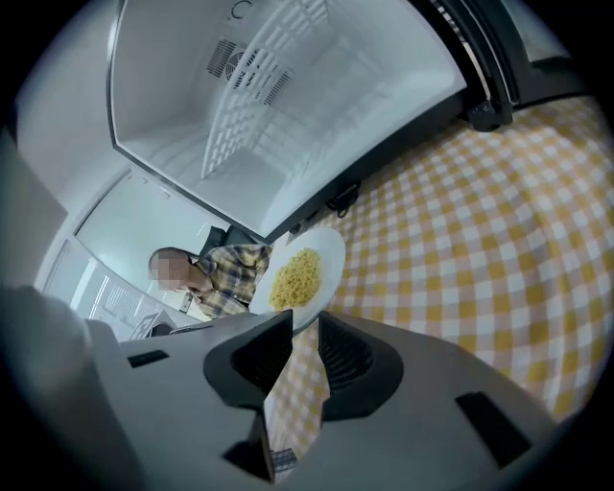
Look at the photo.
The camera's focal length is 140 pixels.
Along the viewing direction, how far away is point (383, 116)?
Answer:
0.13m
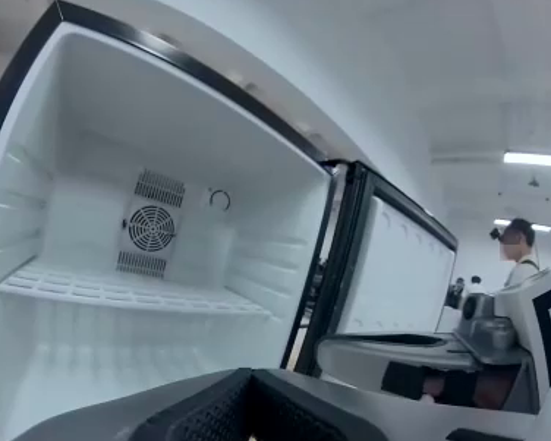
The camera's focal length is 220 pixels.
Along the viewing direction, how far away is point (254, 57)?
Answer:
1.21m
